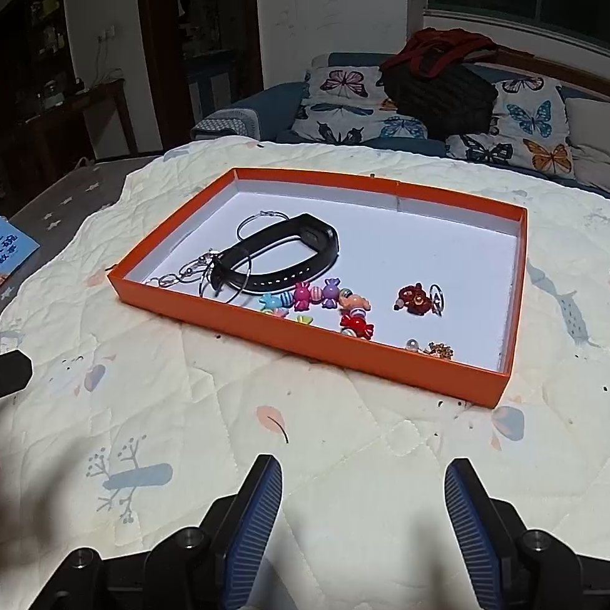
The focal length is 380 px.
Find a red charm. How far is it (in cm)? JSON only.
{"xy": [350, 321], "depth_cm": 23.6}
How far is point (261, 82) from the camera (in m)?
1.679
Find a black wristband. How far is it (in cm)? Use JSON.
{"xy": [315, 233], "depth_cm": 28.2}
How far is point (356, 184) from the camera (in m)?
0.331
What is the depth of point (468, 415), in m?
0.200
